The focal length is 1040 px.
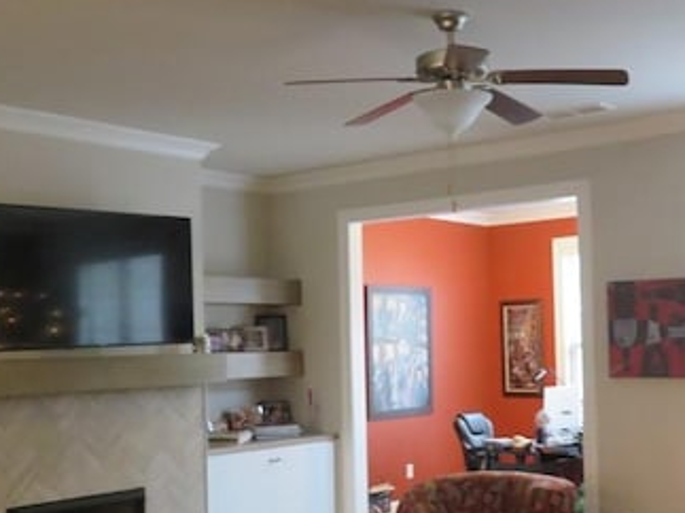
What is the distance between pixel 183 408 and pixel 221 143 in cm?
151

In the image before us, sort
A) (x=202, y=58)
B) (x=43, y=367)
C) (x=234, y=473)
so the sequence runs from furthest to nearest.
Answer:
(x=234, y=473), (x=43, y=367), (x=202, y=58)

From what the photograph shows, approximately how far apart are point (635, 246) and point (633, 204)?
228 mm

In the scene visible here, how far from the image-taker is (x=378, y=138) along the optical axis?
594 centimetres

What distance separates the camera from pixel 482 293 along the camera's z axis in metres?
9.53

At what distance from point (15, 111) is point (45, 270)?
30.3 inches

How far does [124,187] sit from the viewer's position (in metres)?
5.59

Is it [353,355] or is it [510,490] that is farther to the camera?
[353,355]

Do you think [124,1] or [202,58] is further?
[202,58]

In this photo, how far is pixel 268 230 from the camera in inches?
289

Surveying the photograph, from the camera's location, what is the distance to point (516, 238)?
31.4 feet

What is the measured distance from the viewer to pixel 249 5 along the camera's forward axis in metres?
3.56

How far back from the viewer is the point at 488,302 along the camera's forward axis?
9597 millimetres

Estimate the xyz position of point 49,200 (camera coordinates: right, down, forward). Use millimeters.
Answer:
(-1461, -278, 5219)

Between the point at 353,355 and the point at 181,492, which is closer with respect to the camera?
the point at 181,492

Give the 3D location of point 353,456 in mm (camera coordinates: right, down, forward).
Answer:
(70, 1330, 6822)

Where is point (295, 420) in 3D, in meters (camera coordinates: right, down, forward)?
(-0.32, 1.13, 7.05)

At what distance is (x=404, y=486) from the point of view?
8399 millimetres

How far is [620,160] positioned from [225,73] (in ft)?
7.70

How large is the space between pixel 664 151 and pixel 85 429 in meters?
3.32

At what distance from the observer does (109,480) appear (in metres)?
5.32

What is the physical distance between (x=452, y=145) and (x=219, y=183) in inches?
66.5

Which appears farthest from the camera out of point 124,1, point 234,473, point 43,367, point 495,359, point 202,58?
point 495,359
